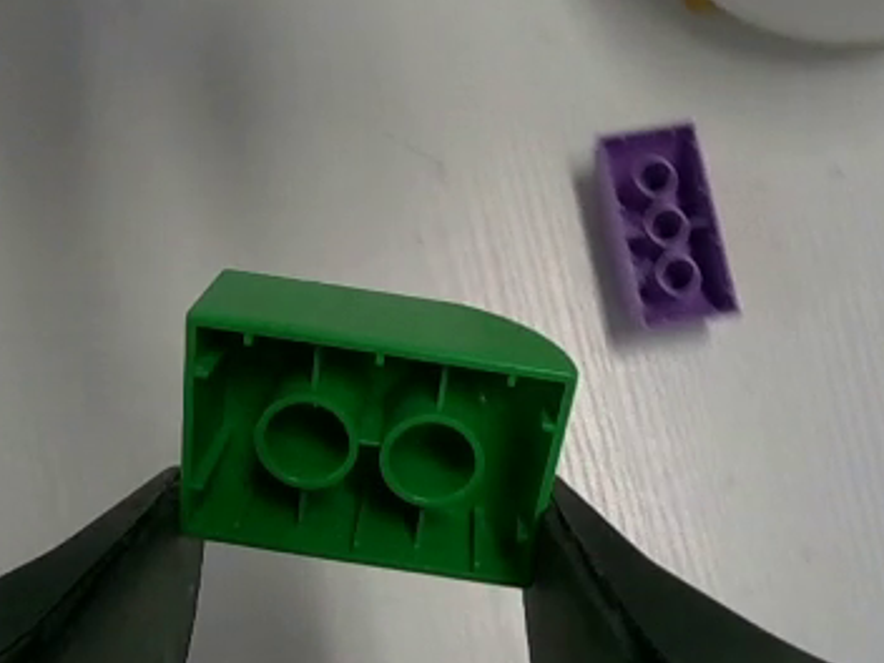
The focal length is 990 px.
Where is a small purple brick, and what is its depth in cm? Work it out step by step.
Position in the image: (659, 207)
Edges: (639, 133), (684, 319)
Size in the image = √((684 - 639)² + (319 - 133)²) = 191 px
True size ≈ 6.1 cm
Distance = focal length × true size / size in the image = 990 × 6.1 / 191 = 31.6 cm
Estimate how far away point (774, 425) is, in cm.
31.8
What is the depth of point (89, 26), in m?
0.34
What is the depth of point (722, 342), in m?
0.32
